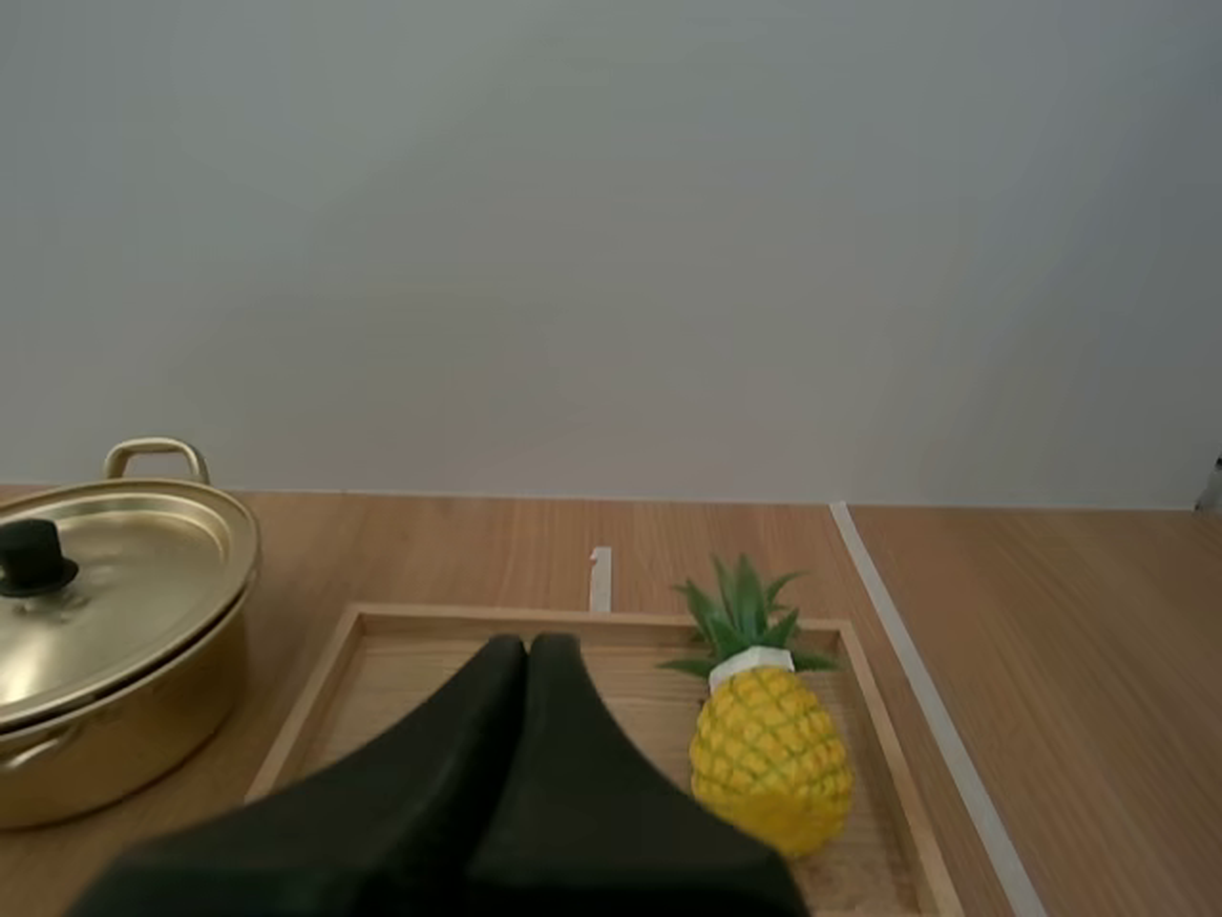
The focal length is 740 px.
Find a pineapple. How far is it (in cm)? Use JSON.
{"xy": [770, 763], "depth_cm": 25.7}
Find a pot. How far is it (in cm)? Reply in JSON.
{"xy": [128, 572], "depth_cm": 32.4}
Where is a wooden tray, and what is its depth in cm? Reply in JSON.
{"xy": [392, 654], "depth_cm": 37.7}
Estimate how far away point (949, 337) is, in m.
0.47
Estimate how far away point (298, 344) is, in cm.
47.9
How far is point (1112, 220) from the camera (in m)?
0.44
